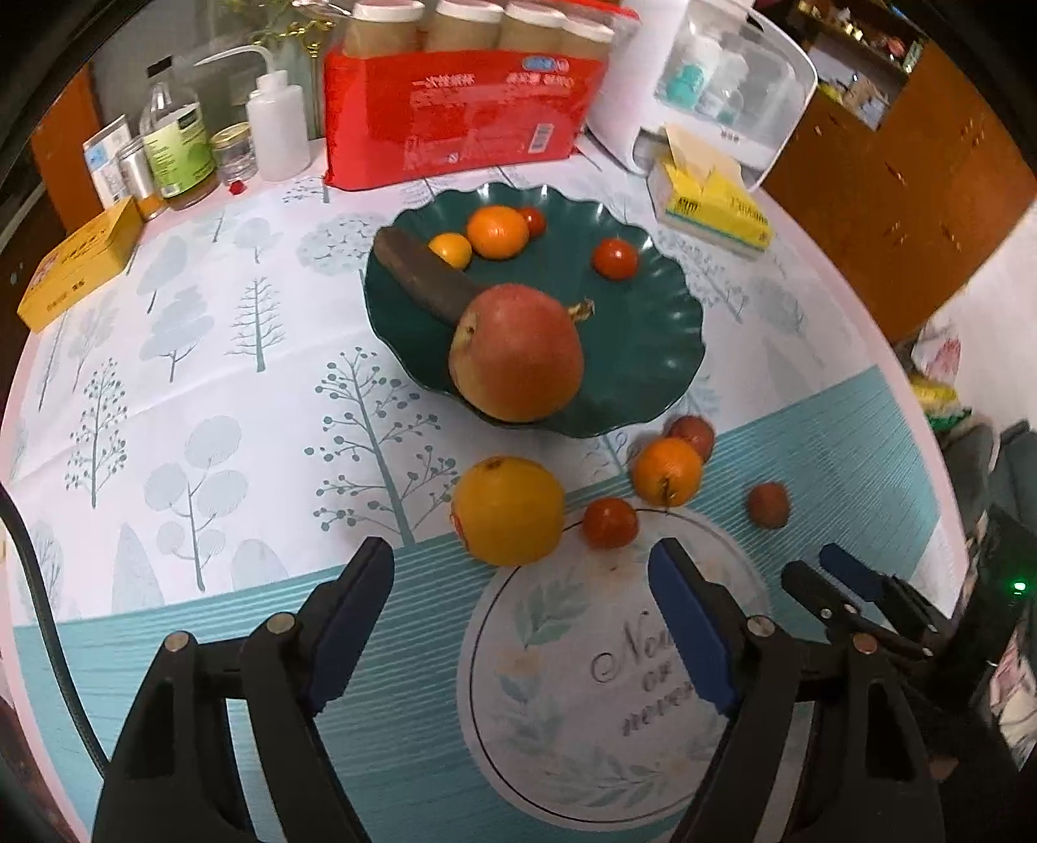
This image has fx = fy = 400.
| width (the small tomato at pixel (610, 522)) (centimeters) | 3 |
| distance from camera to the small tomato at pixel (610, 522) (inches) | 8 |
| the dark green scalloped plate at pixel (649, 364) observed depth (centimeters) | 26 |
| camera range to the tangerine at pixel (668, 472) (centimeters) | 20 |
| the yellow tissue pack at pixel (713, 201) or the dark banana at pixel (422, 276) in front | dark banana |
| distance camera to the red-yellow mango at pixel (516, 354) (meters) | 0.17 |
